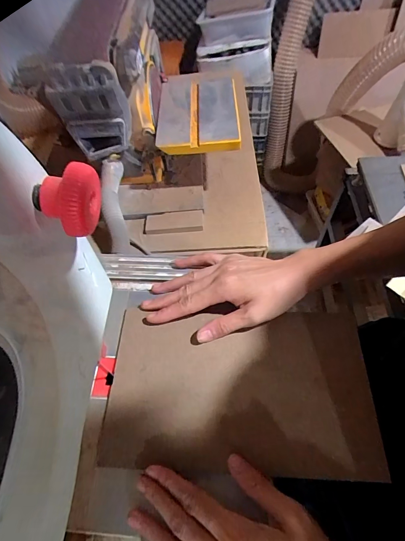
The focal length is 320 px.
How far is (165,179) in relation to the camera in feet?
2.256

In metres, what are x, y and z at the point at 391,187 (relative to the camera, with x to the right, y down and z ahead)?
(0.517, -0.226, 0.867)

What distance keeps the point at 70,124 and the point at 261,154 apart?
56.02 inches

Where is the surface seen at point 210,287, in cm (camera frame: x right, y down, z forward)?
(0.8, 1.8, 33.6)

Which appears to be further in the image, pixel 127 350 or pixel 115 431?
pixel 127 350

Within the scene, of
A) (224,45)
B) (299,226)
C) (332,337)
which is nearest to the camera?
(332,337)

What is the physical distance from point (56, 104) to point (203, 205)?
312 millimetres

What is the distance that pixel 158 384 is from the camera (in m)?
0.316

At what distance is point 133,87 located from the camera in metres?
0.545

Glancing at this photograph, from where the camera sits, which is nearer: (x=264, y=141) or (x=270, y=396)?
(x=270, y=396)

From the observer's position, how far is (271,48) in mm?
1510

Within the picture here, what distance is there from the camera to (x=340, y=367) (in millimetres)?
317

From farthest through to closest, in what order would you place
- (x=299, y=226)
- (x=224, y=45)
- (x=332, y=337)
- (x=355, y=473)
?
(x=299, y=226) → (x=224, y=45) → (x=332, y=337) → (x=355, y=473)

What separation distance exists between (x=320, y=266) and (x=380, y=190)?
0.672 m

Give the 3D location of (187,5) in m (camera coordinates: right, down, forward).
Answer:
(-0.062, -1.076, 1.291)

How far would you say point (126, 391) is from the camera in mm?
312

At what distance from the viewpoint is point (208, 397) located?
30.8 cm

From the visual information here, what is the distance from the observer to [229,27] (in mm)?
1335

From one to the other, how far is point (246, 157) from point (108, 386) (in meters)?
0.614

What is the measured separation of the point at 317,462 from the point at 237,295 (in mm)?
162

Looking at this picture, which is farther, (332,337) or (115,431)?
(332,337)

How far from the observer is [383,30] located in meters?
1.657

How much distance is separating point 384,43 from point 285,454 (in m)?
1.470
